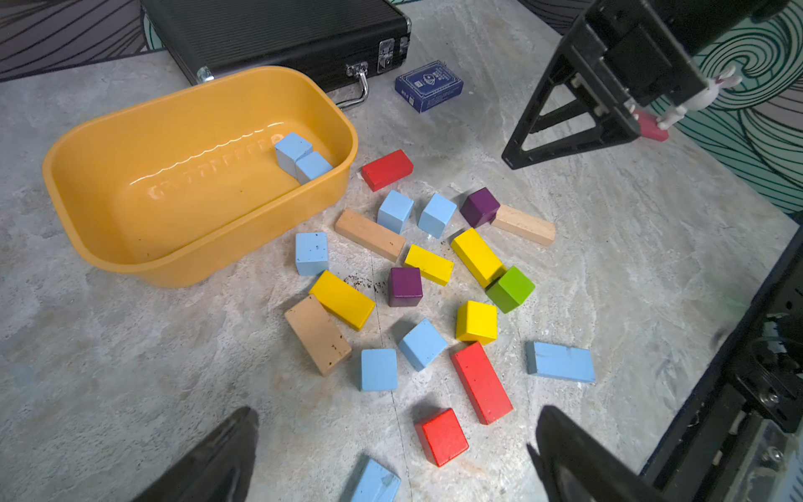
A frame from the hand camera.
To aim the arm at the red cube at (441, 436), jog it 0.035 metres right and 0.128 metres down.
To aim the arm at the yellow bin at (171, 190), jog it 0.241 metres left and 0.009 metres up.
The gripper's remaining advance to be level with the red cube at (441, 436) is 0.073 metres.
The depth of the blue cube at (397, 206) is 0.305 metres.
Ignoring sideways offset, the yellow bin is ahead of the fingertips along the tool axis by 0.236 metres.
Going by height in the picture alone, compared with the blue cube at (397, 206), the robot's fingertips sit lower.
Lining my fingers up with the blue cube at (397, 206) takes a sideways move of 0.001 metres right.
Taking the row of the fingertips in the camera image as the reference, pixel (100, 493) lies below it.
